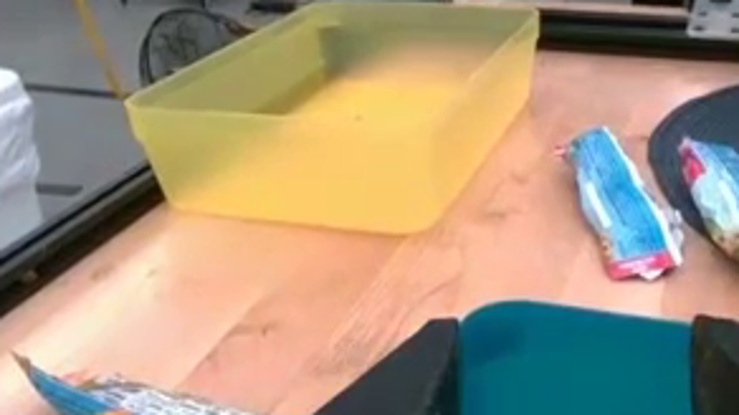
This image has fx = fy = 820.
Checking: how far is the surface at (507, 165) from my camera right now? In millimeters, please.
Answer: 522 millimetres
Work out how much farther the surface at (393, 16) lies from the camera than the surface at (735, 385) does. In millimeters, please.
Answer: 567 millimetres
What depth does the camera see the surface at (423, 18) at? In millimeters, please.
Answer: 641 millimetres
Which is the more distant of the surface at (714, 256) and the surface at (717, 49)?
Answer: the surface at (717, 49)
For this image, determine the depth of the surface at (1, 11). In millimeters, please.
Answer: 4385 millimetres
